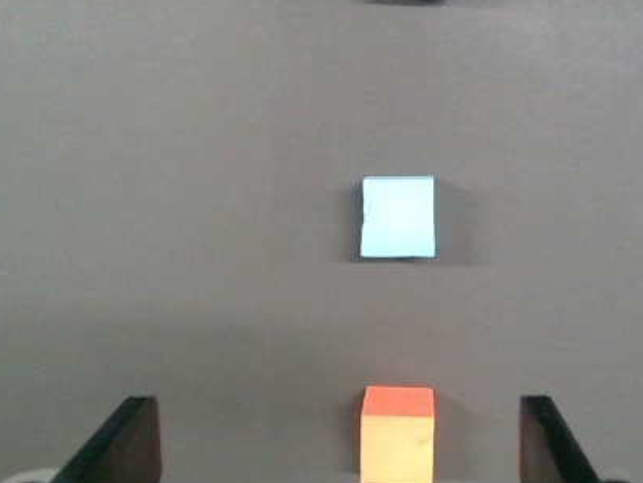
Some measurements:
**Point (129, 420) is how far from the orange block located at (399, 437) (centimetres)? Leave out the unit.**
40.2

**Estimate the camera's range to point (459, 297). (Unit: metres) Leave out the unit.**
0.544

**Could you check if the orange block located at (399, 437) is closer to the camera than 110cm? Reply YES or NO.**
YES

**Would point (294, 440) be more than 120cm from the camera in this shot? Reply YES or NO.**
NO

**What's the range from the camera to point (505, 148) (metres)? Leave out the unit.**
0.517

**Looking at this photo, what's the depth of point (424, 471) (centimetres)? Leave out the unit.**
51.4

